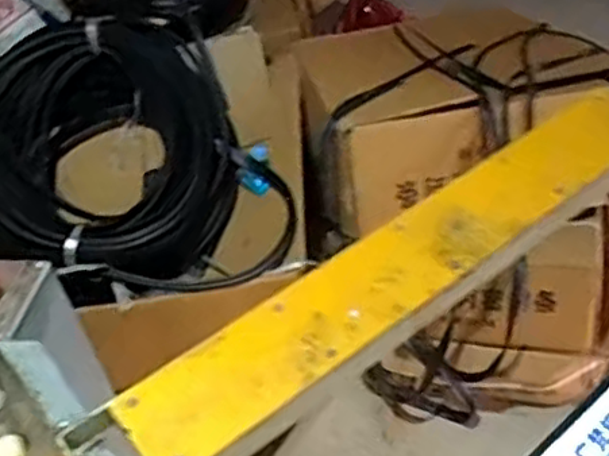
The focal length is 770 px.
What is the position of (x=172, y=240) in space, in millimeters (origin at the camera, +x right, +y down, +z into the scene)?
(-286, 26, 1740)

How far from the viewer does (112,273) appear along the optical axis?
165.2cm

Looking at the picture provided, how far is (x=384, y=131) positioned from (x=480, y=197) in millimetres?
528

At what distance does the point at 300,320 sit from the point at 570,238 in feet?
3.025

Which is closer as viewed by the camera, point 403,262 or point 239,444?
point 239,444

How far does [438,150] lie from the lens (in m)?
1.451

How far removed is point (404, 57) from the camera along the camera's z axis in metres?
1.677

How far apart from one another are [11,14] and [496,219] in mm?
1759

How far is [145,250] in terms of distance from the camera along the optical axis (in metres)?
1.715

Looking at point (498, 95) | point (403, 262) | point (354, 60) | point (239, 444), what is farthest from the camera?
point (354, 60)

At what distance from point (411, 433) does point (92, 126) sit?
104.3cm

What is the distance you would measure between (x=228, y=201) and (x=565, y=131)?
960 mm

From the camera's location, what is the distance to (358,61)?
1660 mm

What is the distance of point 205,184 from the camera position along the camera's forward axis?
5.767 feet

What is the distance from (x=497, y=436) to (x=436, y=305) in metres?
1.101

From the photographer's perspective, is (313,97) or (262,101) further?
(262,101)

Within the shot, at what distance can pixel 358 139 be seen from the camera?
1.434 metres

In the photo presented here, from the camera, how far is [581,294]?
159.2 centimetres

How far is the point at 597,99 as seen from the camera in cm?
102.4

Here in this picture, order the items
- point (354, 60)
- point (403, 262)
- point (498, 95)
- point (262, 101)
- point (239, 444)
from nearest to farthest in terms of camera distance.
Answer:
point (239, 444), point (403, 262), point (498, 95), point (354, 60), point (262, 101)

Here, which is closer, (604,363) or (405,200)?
(405,200)

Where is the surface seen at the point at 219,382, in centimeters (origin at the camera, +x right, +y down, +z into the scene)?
(-8.1, 15.1, 78.1)

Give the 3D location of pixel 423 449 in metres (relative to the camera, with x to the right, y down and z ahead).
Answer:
(0.275, 0.507, 1.774)
